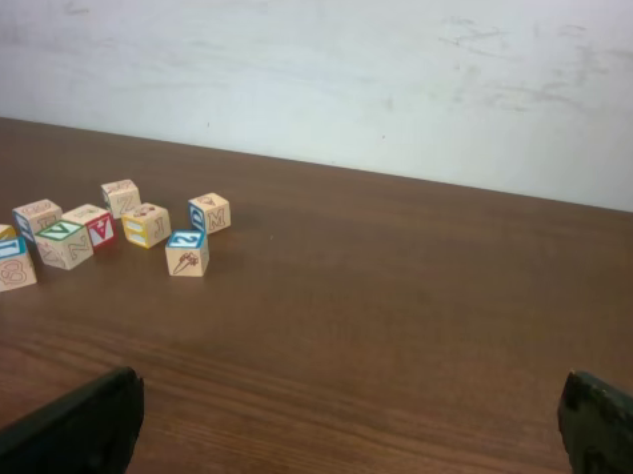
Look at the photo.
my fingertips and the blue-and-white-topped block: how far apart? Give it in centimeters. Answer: It's 31.3 centimeters.
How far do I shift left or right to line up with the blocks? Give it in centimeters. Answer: For the blocks: 19.5 centimeters left.
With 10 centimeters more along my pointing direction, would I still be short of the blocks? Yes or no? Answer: Yes.
